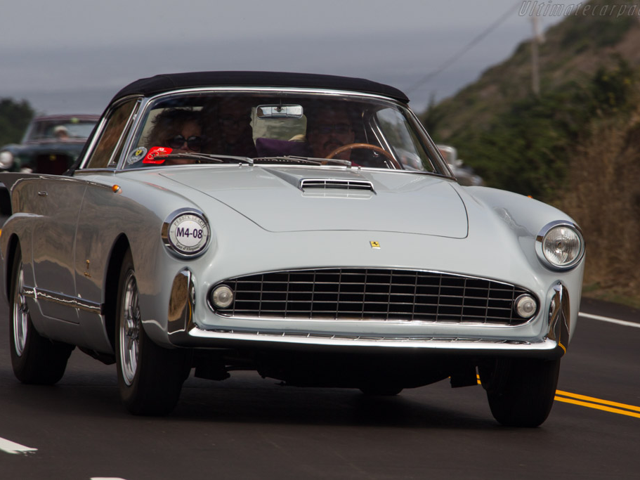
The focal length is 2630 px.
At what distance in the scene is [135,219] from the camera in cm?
1221

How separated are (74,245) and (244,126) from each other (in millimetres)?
1187

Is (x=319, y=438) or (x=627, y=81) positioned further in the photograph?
(x=627, y=81)

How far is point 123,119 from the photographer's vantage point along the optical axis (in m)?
15.0

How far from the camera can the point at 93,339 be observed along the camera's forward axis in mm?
13429

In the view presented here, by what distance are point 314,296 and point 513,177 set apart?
5069 centimetres

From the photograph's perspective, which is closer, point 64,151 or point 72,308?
point 72,308

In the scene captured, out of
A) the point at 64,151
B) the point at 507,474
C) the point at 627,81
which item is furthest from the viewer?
the point at 64,151

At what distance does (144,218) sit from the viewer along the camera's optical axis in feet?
39.4

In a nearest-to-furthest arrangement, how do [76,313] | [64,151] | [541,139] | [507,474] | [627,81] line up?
[507,474], [76,313], [627,81], [64,151], [541,139]

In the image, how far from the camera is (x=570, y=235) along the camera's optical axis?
1260 centimetres

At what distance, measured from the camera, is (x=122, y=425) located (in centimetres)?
1190

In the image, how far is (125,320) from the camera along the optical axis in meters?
12.5

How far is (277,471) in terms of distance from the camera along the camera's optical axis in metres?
10.2

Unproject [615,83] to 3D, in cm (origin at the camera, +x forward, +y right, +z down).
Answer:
(6983, 783, -414)

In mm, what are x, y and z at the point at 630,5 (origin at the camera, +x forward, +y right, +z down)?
(37162, 4383, -3312)

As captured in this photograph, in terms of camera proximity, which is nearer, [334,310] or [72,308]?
[334,310]

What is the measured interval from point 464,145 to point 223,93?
62940 mm

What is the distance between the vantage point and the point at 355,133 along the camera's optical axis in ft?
48.2

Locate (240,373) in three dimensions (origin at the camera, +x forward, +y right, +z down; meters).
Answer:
(16.83, -0.51, 0.85)

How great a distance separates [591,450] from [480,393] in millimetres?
4104

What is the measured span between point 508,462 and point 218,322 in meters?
1.40

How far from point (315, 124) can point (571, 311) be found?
253 centimetres
